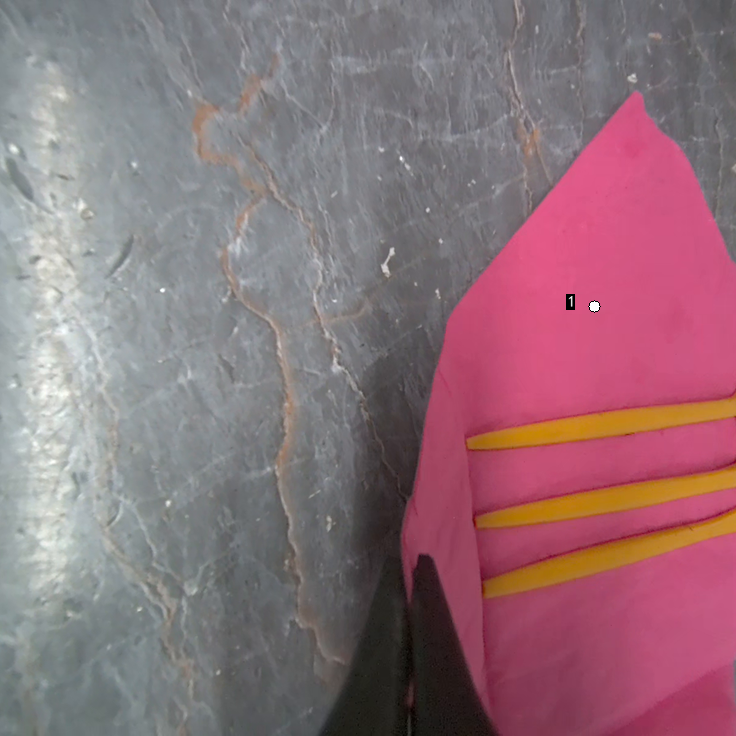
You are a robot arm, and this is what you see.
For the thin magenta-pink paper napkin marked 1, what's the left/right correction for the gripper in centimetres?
6.9 right
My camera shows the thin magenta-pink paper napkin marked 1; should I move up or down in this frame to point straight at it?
up
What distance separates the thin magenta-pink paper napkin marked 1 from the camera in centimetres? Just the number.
14.9
